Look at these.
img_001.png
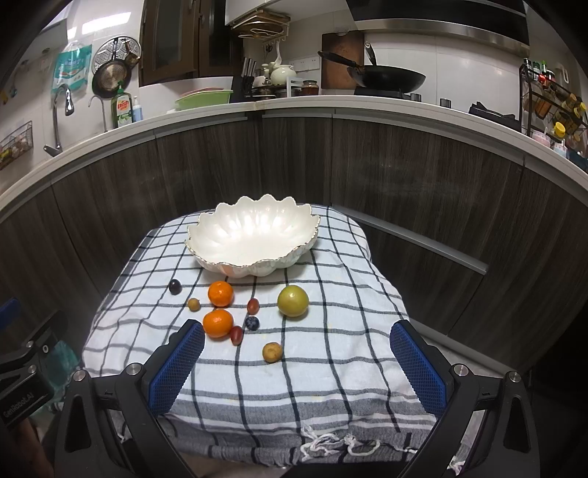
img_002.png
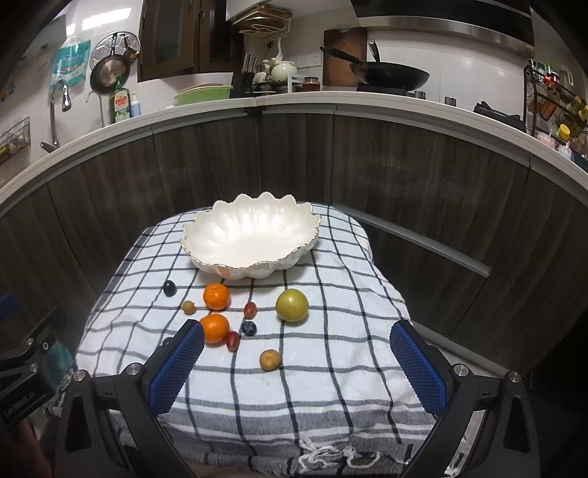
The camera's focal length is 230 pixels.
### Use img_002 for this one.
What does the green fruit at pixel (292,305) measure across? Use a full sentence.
Measured across, the green fruit at pixel (292,305) comes to 4.7 cm.

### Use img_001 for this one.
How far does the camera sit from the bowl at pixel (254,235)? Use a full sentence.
The depth at the bowl at pixel (254,235) is 53.4 cm.

